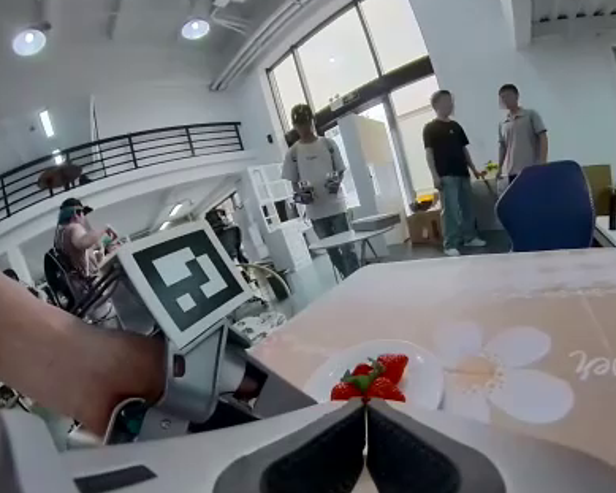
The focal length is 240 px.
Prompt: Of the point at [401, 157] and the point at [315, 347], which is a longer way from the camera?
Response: The point at [401, 157].

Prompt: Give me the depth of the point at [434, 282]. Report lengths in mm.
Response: 399 millimetres.

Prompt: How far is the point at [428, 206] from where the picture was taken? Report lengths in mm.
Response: 3357 millimetres.

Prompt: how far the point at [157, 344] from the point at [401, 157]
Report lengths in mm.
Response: 4312 millimetres.

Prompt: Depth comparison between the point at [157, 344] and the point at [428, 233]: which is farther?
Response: The point at [428, 233].

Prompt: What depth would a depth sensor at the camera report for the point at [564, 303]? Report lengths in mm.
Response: 187 millimetres.

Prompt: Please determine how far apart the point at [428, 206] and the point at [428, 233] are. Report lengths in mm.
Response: 552 millimetres.

